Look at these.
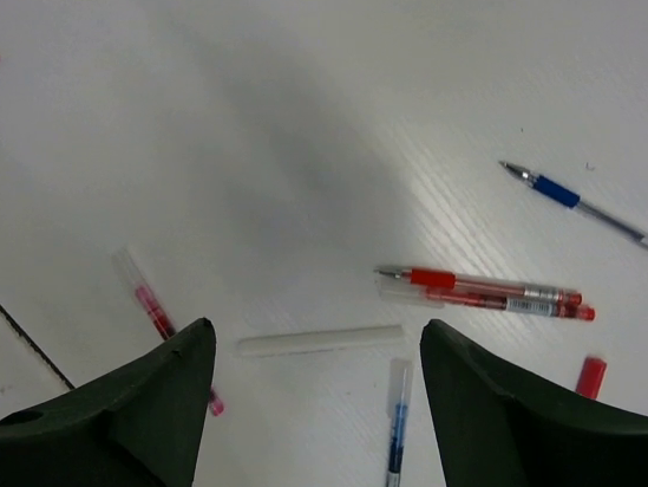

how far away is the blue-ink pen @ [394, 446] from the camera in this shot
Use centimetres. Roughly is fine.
33
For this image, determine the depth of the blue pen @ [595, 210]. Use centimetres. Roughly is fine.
30
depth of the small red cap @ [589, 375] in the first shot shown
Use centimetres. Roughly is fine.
31
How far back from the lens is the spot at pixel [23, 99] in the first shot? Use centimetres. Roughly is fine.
34
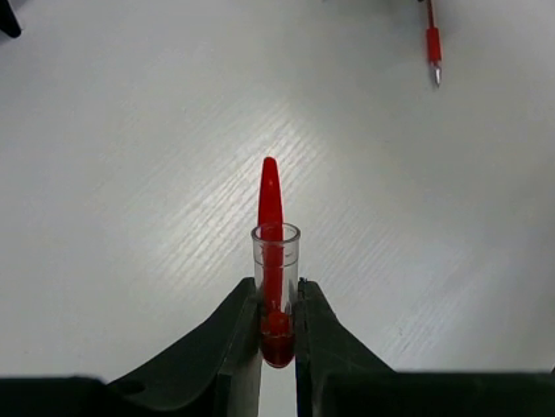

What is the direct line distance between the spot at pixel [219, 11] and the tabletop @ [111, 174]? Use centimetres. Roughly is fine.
16
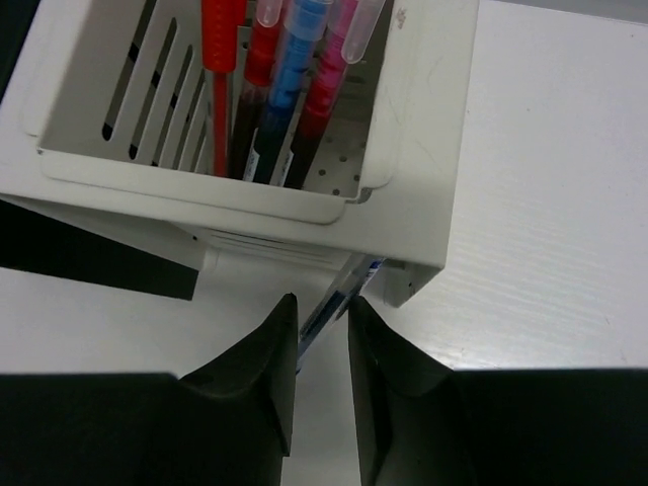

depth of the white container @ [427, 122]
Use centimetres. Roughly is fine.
8
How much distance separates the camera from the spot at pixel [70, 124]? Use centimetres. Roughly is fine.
9
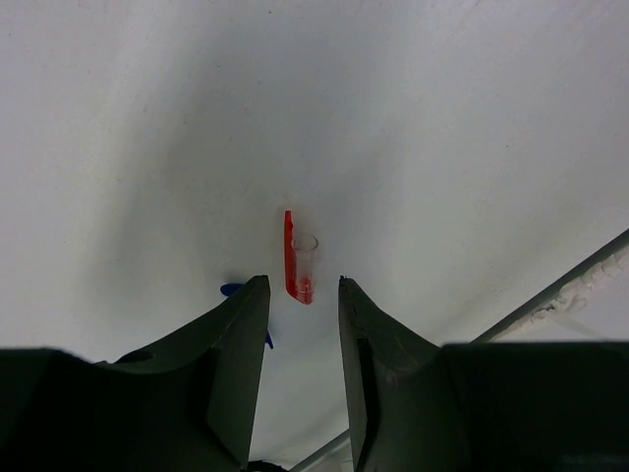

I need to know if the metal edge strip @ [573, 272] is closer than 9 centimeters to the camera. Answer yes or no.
no
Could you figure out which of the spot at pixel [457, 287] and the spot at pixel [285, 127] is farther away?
spot at pixel [457, 287]
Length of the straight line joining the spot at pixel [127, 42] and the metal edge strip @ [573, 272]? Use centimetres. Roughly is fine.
21
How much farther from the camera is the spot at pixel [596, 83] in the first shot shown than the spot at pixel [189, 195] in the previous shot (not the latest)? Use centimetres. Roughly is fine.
21
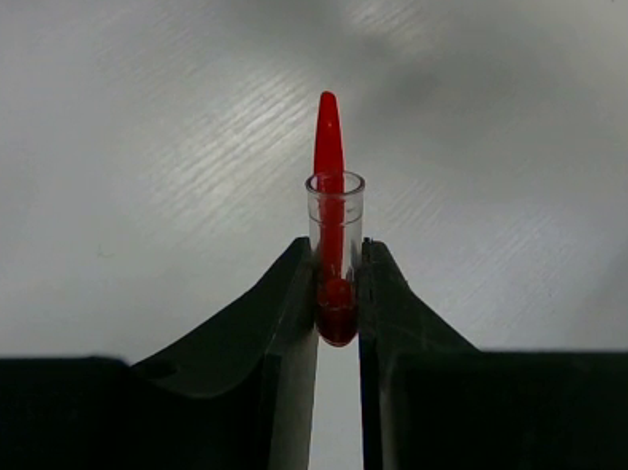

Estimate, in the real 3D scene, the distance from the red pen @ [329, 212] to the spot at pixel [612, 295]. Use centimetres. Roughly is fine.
34
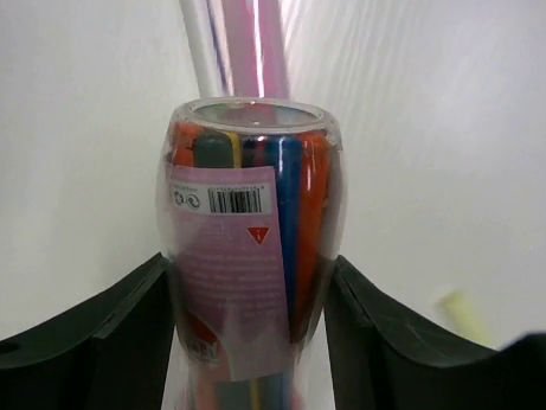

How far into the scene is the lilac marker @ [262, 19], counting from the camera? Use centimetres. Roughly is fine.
21
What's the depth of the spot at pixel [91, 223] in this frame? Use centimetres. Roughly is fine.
21
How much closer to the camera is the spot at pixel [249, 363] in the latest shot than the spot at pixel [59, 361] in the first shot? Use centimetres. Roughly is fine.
24
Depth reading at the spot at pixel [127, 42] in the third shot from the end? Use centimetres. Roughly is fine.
11
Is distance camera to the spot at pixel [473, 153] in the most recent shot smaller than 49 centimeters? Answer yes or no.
yes
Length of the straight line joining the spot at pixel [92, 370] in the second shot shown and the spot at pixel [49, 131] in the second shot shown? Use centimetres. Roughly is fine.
17
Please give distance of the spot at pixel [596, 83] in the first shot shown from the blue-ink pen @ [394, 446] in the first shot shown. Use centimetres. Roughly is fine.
28
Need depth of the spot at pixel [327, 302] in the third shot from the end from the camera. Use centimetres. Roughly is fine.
19
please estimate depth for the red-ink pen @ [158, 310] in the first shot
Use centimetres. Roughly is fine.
34
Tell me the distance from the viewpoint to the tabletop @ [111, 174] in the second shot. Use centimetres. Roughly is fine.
37
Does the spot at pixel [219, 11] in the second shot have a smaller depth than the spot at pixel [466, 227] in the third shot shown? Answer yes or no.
no
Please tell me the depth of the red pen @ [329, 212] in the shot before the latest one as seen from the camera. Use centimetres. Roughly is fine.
12
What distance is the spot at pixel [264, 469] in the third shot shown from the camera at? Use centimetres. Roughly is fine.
7
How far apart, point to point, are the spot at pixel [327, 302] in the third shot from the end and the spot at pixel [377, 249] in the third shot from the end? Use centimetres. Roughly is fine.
4
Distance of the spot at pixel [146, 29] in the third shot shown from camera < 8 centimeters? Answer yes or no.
no
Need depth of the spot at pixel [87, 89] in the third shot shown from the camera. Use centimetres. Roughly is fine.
10
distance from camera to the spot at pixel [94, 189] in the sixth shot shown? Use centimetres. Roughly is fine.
21
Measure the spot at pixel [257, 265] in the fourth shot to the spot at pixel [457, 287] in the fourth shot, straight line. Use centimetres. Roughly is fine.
10
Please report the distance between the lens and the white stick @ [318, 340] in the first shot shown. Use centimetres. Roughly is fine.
33
